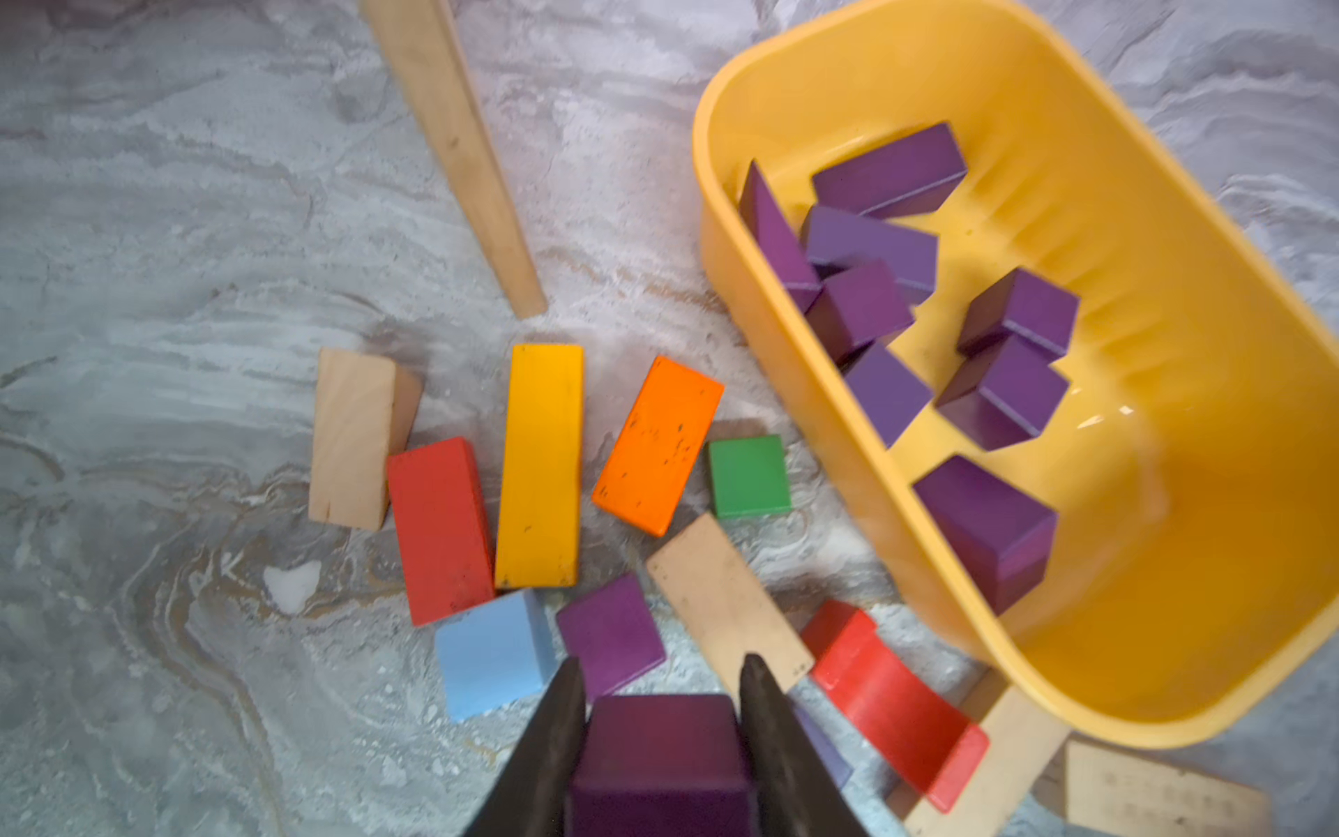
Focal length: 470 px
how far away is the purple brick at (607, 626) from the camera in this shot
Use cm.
Approx. 15.8 centimeters
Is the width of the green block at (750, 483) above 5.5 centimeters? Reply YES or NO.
NO
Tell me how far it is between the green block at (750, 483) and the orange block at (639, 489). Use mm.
Approx. 46 millimeters
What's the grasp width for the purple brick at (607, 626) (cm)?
Approx. 2.9 centimeters
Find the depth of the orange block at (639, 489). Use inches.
Approx. 6.6 inches
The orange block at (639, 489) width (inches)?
Approx. 1.1 inches
